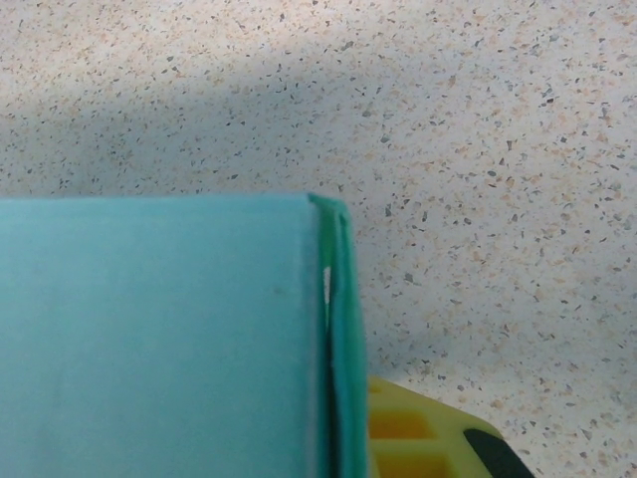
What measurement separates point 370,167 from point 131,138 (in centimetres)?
14.0

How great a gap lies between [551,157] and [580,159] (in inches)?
0.44

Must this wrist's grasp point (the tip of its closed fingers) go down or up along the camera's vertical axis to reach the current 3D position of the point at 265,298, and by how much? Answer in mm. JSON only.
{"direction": "up", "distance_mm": 26}

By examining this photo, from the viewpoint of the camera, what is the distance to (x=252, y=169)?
19.9 centimetres

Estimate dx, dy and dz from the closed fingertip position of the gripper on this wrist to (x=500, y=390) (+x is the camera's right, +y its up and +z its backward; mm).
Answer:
(67, -22, -54)

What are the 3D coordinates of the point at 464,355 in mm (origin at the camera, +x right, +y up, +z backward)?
(57, -44, -153)

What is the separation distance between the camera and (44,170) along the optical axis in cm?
23.3

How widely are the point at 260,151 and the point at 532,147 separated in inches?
5.04

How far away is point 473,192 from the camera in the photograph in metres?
0.17

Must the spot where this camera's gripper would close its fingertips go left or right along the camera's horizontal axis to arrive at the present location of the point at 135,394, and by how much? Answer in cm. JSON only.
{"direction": "left", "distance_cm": 2.7}

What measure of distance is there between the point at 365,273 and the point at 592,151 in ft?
0.36

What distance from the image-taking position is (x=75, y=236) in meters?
0.07

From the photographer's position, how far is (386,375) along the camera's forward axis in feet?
0.52

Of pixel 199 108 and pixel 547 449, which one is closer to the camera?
pixel 547 449

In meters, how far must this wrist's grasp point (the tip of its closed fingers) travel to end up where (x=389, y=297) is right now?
0.08

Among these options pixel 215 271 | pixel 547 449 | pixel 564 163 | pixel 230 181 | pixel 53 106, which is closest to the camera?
pixel 215 271

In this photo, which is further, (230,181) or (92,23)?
(92,23)

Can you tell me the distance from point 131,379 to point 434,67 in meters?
0.19

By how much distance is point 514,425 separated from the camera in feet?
0.47

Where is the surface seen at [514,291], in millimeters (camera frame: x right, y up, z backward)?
(78, -19, -156)

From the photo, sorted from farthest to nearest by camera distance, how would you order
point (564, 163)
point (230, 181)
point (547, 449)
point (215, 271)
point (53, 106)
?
point (53, 106) → point (230, 181) → point (564, 163) → point (547, 449) → point (215, 271)

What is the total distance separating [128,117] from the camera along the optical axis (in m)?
0.23

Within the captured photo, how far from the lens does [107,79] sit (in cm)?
24.2

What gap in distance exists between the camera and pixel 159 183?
21.0 cm

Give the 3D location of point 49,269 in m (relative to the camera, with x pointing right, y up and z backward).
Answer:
(-0.044, -0.004, -0.063)

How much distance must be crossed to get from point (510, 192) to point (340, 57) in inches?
4.38

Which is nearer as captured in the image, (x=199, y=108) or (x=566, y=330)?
(x=566, y=330)
